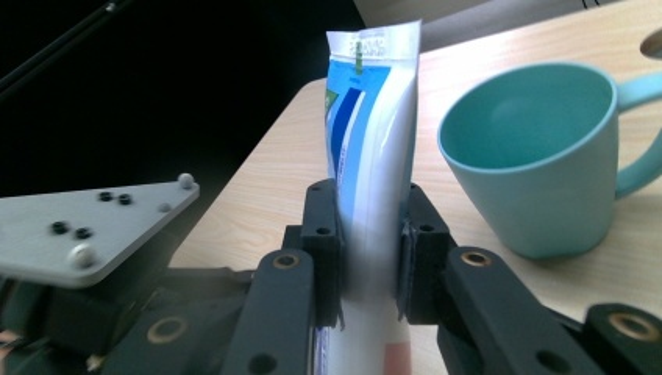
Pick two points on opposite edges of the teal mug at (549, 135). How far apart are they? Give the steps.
Real size ≈ 12.0 cm
Opposite edges: (549, 63), (549, 257)
Size in the image = 257 − 63 = 194 px
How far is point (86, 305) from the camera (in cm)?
10.9
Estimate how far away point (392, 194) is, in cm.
8.2
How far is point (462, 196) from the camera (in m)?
0.296
